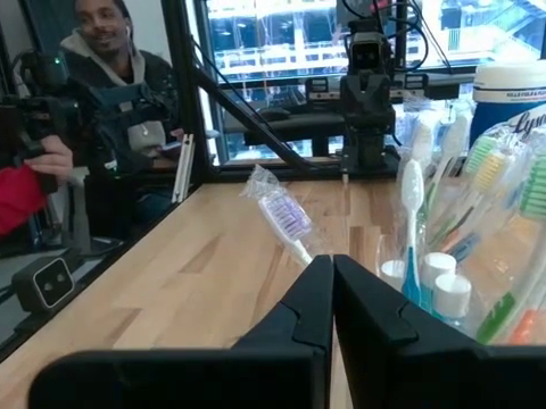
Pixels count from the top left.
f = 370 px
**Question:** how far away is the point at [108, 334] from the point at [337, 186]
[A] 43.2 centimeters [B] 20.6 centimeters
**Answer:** A

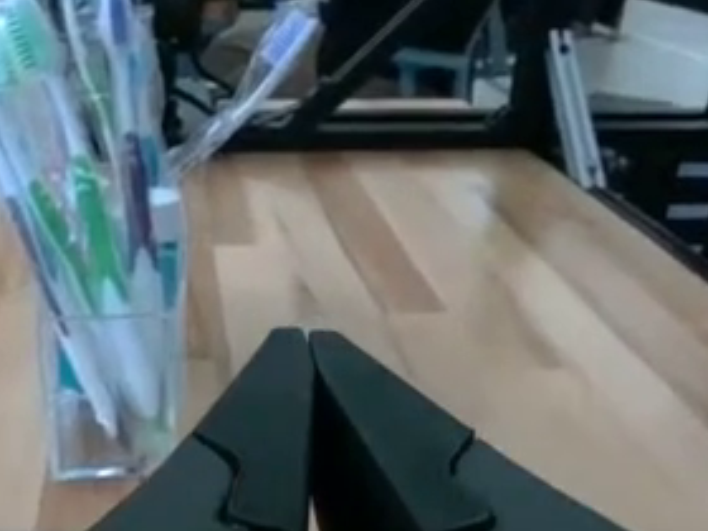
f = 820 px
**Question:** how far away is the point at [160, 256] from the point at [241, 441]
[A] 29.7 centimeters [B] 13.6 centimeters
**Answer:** A

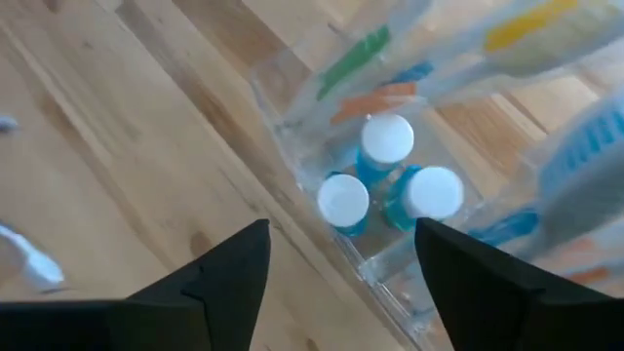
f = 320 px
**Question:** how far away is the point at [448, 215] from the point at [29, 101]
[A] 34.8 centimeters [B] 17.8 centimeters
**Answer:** A

